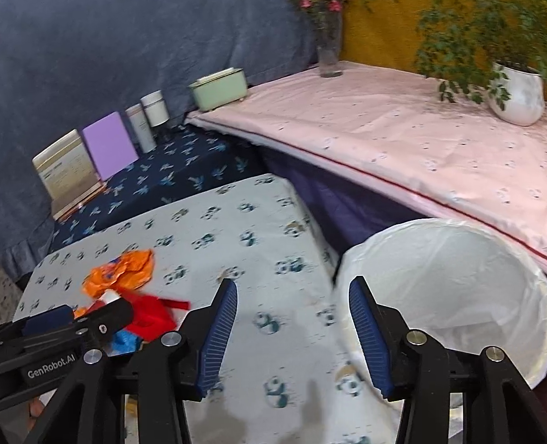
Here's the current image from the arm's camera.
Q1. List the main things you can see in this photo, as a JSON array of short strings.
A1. ["black gripper", "patterned tablecloth", "crumpled colourful scraps", "round white tub", "potted plant", "glass vase with flowers", "green container", "purple card or panel", "pink patterned cloth"]

Q2. What's the distance from my viewpoint to pixel column 340, row 296?
A2. Pixel column 340, row 296 sits about 26.9cm away.

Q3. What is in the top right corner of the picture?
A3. A leafy plant in a white pot

Q4. How far into the scene is the bin near column 448, row 279, counting from the camera?
A4. Depth: 34.8cm.

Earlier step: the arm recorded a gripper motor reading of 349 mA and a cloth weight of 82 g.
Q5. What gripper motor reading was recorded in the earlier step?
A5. The gripper motor reading was 349 mA.

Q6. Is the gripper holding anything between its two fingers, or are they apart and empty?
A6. The gripper's fingers are apart and empty.

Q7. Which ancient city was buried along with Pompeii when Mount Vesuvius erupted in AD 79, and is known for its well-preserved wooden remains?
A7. Herculaneum was buried in the same eruption of Mount Vesuvius.

